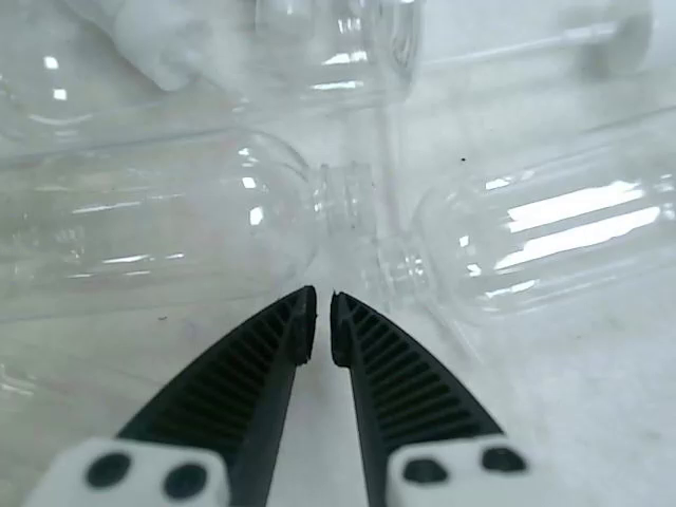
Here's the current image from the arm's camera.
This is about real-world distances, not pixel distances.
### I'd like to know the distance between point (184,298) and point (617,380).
About 13.1 cm.

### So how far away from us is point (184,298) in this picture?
It's roughly 14.1 cm from the lens.

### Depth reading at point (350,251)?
14.0 cm.

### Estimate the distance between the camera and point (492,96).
The depth is 13.9 cm.

